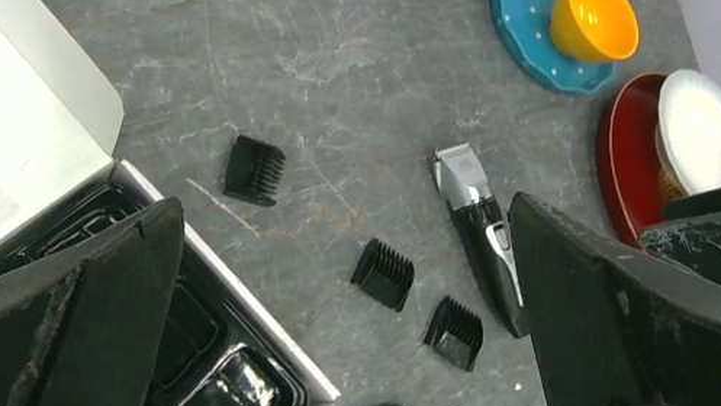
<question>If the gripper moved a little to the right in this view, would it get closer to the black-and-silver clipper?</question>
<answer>Yes</answer>
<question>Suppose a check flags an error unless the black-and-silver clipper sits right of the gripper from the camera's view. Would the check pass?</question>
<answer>Yes</answer>
